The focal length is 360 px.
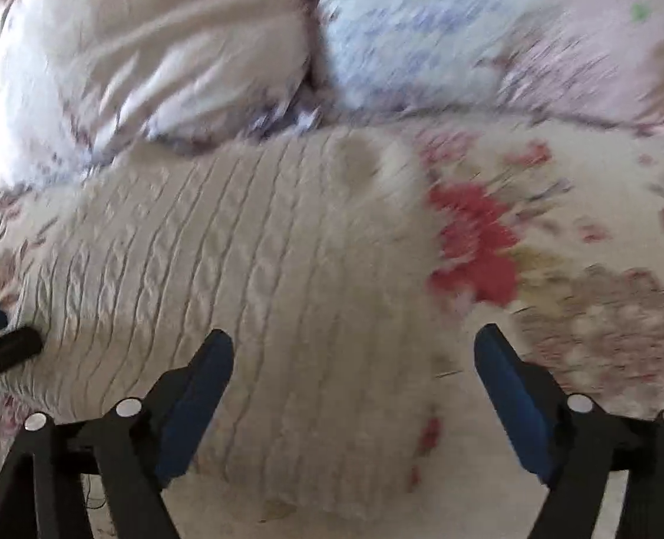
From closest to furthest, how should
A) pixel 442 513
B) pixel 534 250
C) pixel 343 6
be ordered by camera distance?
pixel 442 513, pixel 534 250, pixel 343 6

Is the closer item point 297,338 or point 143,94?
point 297,338

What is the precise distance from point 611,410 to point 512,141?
224 mm

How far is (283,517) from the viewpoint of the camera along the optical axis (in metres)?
0.13

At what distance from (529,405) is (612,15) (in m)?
0.31

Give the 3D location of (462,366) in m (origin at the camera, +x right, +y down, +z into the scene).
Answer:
(0.060, 0.046, 0.156)

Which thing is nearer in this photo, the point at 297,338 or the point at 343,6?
the point at 297,338

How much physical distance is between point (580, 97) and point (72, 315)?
0.41 metres

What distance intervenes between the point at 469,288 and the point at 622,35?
25.9 centimetres

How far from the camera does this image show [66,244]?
0.19m

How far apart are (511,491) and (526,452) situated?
73mm

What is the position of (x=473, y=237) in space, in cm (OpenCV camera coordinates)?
(8.5, -1.8, 20.6)

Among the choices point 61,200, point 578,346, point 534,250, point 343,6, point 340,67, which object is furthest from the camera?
point 61,200

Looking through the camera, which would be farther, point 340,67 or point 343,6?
point 340,67

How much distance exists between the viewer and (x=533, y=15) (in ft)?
0.65

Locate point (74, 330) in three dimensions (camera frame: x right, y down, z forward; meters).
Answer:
(-0.151, 0.040, 0.172)

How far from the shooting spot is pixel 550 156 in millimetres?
243

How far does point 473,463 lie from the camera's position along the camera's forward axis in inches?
5.02

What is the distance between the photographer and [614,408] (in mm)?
121

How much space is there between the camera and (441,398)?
0.15 metres

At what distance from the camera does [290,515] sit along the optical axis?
12.6 centimetres

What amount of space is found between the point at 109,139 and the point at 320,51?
219 millimetres

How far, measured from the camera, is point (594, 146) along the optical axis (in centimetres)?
24.4
